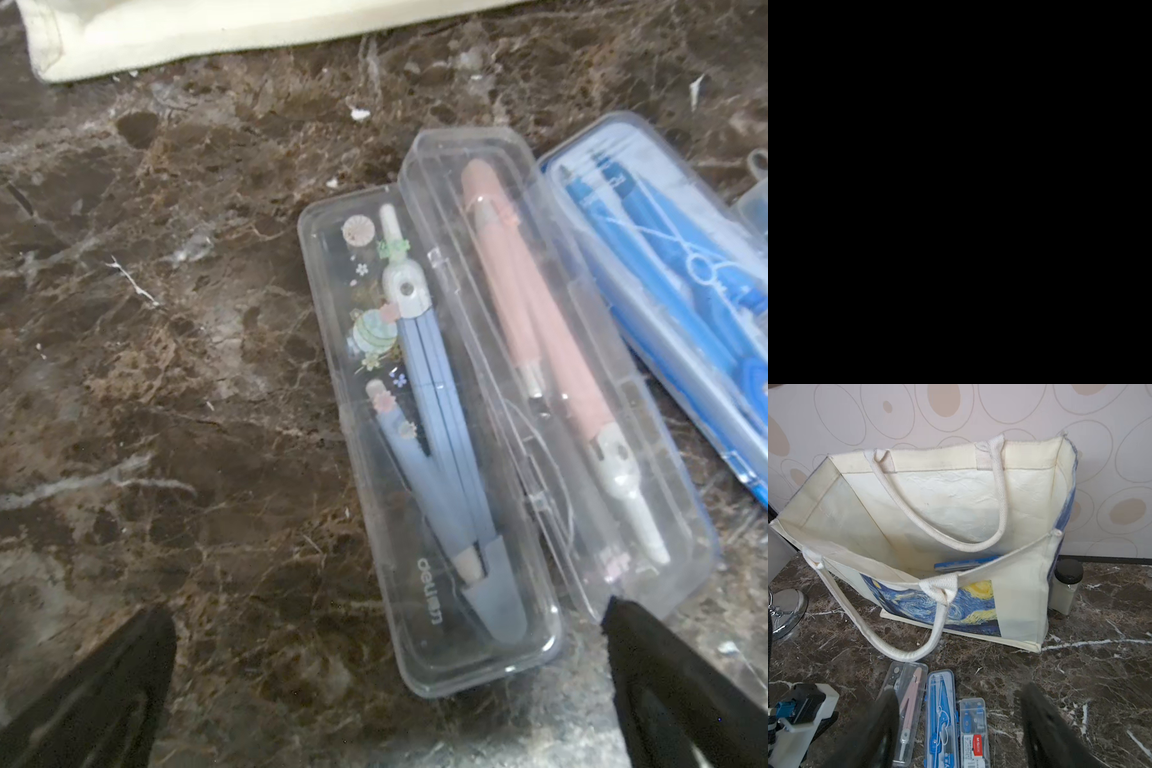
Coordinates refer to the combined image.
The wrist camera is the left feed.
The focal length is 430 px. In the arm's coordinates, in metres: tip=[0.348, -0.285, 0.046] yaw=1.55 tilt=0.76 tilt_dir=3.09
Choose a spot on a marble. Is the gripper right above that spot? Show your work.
Marble: pixel (42, 332)
Where the gripper would land: (384, 607)
Offset right in the image ≈ -0.116 m
Offset up in the image ≈ 0.078 m
Image right, in the arm's axes = (cos(yaw), sin(yaw)) = (cos(1.55), sin(1.55)) = (0.021, 1.000)
Image up, in the arm's axes = (-sin(yaw), cos(yaw)) = (-1.000, 0.021)
Move = offset right × image right + offset up × image up = -0.116 × (0.021, 1.000) + 0.078 × (-1.000, 0.021) = (-0.080, -0.114) m
Target = tip + move = (0.348, -0.285) + (-0.080, -0.114) = (0.268, -0.399) m
Distance to move = √((-0.080)² + (-0.114)²) = 0.139 m
Lined up (within 0.02 m)? 0.139 ≥ 0.02, so no
